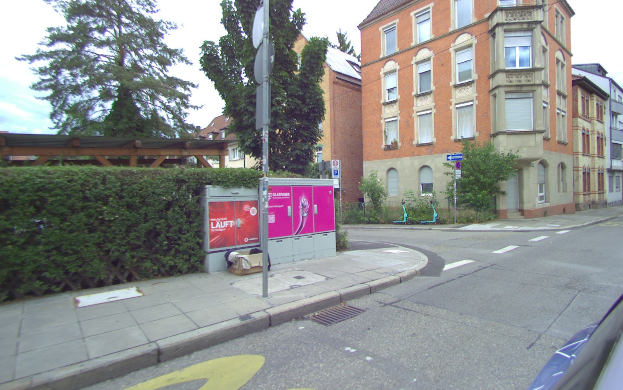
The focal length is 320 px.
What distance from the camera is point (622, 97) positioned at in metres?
32.9

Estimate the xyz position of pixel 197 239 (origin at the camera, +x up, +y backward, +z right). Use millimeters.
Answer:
(-862, -6026, -2060)

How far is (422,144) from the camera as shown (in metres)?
21.1

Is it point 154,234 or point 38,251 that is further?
point 154,234

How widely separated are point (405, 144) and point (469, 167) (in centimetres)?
550

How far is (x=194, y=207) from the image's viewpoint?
5.87m

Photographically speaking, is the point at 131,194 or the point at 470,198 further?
the point at 470,198

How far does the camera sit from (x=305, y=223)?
7118 mm

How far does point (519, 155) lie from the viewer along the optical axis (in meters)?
17.1

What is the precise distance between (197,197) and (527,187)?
60.2ft

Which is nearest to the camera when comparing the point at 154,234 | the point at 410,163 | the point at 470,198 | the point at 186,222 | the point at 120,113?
the point at 154,234

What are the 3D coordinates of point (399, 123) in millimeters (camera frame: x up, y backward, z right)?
(4506, -22253, 6395)

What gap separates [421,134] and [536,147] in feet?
21.2

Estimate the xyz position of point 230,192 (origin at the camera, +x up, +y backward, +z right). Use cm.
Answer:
(-3, -616, -146)

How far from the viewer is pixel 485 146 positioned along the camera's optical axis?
636 inches

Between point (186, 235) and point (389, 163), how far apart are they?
19.2 m

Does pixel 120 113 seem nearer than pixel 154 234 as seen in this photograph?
No

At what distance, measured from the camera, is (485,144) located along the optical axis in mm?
16734

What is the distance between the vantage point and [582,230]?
1228 cm

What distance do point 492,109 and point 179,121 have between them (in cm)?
2331

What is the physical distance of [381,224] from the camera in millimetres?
17693

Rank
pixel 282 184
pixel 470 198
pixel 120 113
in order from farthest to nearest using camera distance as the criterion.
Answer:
pixel 120 113 → pixel 470 198 → pixel 282 184

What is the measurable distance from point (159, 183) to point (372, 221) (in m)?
15.6
